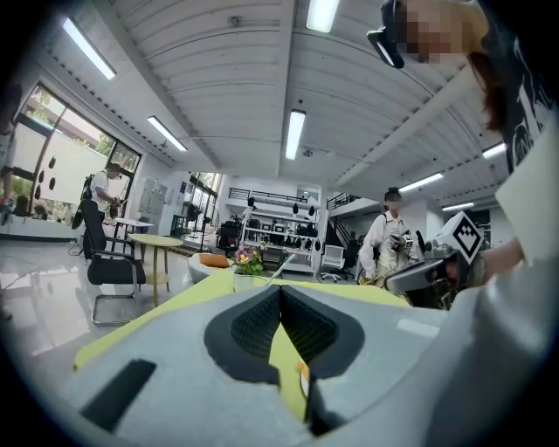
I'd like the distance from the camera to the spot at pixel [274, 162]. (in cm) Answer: 344.9cm.
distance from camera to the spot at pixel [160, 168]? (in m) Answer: 2.964m.
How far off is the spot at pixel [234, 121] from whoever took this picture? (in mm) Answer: 2050mm.
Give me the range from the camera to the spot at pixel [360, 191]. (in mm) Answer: 4007mm.
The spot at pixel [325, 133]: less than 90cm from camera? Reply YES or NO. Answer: NO.
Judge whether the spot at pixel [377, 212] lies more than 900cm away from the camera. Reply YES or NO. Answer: NO.
